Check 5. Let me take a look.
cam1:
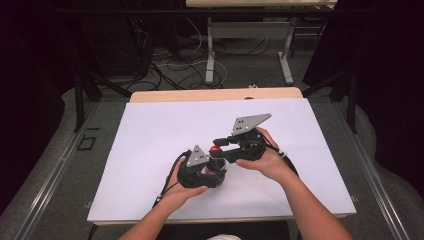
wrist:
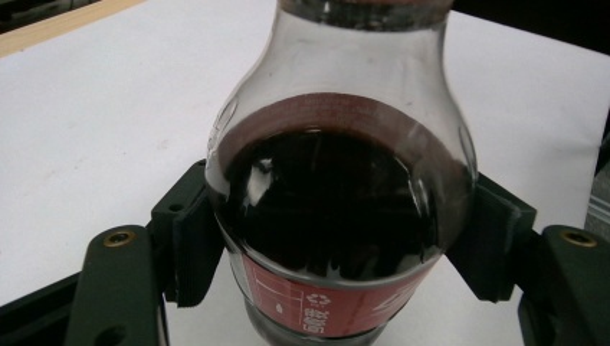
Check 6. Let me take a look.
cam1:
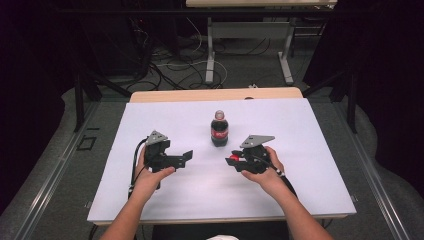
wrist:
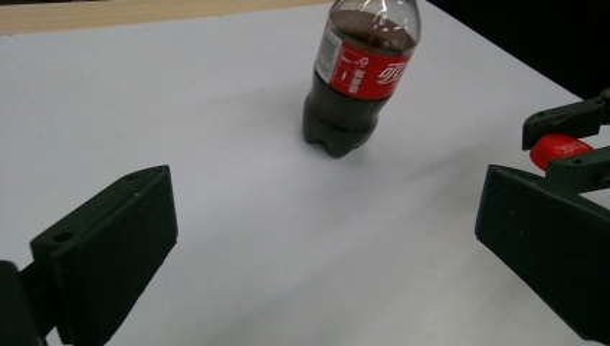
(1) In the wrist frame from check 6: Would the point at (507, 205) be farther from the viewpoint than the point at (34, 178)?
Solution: no
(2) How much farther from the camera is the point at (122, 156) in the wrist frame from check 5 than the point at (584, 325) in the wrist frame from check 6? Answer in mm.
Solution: 173
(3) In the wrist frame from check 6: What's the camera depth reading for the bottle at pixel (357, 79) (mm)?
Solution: 204
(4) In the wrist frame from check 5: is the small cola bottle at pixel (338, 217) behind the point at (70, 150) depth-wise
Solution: no
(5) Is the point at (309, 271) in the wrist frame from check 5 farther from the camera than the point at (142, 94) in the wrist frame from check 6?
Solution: no
